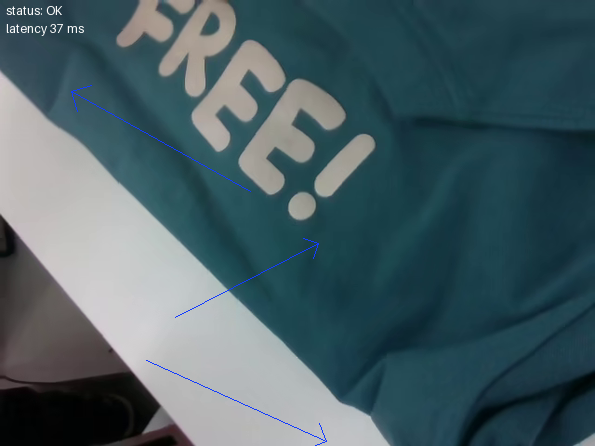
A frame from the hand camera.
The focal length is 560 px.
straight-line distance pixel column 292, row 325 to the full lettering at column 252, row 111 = 4.2 in
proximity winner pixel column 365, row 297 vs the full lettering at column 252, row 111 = pixel column 365, row 297
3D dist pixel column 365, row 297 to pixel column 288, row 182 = 2.6 in
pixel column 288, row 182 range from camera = 10.5 in
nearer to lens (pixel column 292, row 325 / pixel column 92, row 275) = pixel column 292, row 325
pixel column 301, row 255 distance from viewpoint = 10.1 in
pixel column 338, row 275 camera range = 9.9 in
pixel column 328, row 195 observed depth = 10.2 in
